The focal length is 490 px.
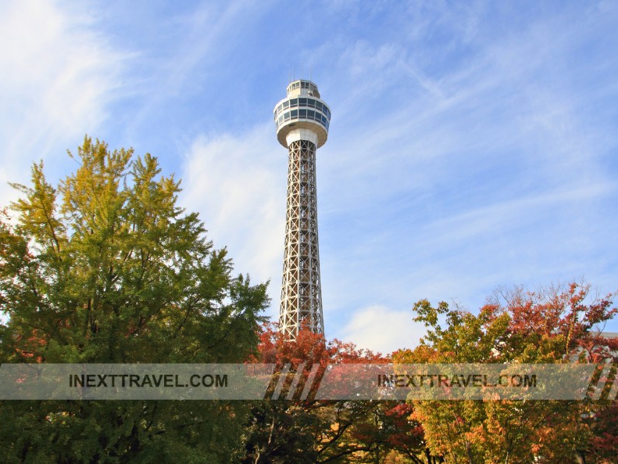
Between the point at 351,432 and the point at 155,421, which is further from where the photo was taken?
the point at 351,432

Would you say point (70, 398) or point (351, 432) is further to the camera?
point (351, 432)

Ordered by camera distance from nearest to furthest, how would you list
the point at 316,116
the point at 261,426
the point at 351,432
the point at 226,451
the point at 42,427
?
1. the point at 42,427
2. the point at 226,451
3. the point at 261,426
4. the point at 351,432
5. the point at 316,116

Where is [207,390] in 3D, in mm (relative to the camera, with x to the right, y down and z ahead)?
(-2297, 3581, 11025)

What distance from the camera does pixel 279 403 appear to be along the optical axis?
59.3 feet

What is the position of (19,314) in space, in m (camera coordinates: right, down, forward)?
(-5.88, 1.66, 9.83)

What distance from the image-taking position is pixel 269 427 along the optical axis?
17.3 meters

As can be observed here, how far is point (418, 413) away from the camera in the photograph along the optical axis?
11959mm

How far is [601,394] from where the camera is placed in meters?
13.7

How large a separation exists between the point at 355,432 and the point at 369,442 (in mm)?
869

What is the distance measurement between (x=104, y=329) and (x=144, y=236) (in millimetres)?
2131

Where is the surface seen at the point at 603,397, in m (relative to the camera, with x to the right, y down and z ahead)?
(8.24, 4.61, 13.84)

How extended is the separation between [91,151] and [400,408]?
1432 centimetres

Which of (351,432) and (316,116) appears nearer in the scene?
(351,432)

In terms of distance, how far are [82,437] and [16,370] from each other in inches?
84.1

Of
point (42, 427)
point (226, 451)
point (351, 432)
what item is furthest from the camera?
point (351, 432)

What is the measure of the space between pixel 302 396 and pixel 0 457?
1237 cm

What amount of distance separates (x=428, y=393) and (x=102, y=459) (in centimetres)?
704

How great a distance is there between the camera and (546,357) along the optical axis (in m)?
11.3

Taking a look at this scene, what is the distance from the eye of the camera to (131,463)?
9.50 m

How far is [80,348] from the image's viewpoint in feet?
32.6

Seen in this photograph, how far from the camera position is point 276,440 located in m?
16.9

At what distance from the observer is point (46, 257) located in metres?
10.4
